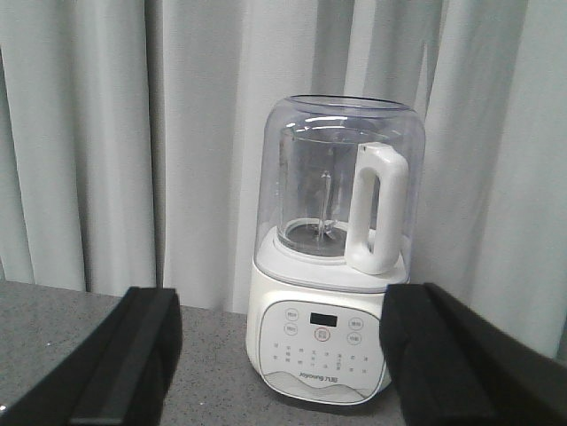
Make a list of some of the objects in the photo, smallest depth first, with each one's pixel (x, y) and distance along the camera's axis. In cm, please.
1. white blender: [271, 365]; 52.3 cm
2. gray curtain: [131, 131]; 66.6 cm

